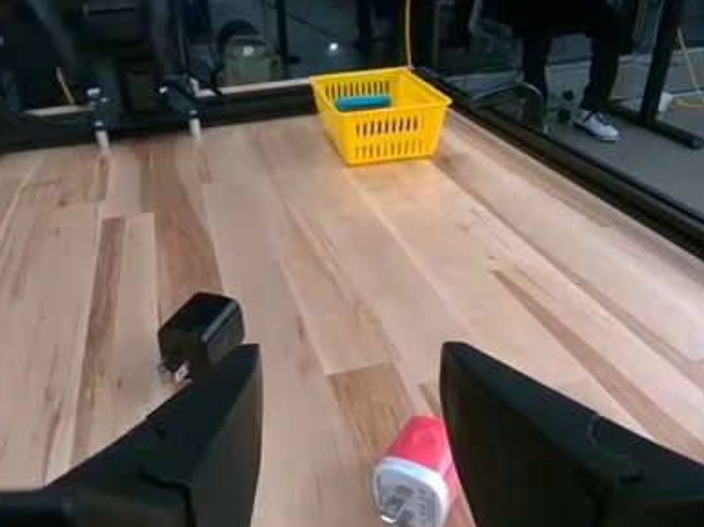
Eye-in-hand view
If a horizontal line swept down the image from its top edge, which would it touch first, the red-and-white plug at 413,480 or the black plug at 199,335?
the black plug
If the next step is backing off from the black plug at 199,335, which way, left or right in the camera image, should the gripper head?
right
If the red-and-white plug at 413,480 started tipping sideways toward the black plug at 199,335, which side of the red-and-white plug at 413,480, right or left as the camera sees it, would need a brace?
left
